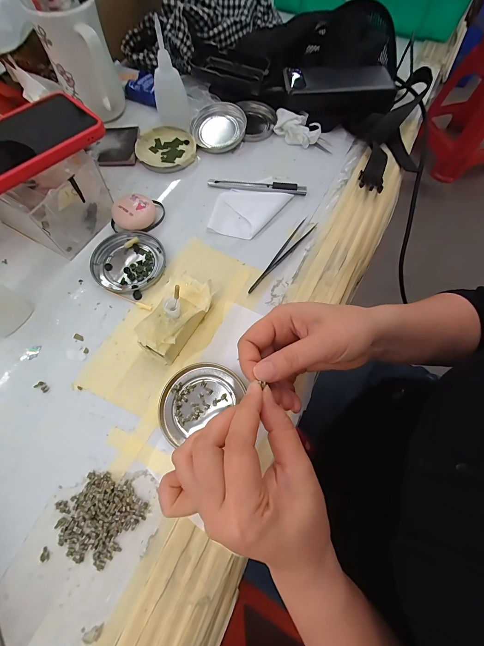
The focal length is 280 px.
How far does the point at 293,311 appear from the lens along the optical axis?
0.222m

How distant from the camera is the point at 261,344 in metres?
0.220

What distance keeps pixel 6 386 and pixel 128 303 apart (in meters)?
0.134

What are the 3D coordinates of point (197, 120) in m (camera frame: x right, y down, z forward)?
(-0.063, -0.286, 0.391)

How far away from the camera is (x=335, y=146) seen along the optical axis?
394 millimetres

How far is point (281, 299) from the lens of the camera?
0.304m

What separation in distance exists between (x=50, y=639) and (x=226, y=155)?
50.8 cm

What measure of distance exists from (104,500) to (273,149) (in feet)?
1.485

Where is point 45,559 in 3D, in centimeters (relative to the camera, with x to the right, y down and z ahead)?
(-15.0, 18.1, 21.2)

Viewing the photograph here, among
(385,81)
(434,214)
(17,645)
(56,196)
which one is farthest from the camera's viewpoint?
(434,214)

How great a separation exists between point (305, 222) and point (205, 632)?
1.275 ft

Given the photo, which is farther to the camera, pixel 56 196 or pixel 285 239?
pixel 285 239

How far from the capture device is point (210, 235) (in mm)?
332

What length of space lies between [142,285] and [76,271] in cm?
7.8

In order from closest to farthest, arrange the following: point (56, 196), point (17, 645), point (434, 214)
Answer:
point (17, 645) < point (56, 196) < point (434, 214)

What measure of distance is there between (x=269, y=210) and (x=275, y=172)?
68mm

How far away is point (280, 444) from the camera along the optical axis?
179 millimetres

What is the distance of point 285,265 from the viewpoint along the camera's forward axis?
0.318m

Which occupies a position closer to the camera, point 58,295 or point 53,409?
point 53,409

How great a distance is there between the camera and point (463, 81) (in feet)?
4.923

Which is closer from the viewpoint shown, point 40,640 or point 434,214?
point 40,640

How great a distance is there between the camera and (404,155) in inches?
15.23

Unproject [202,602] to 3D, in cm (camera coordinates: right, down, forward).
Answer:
(-2.9, 20.1, 20.0)
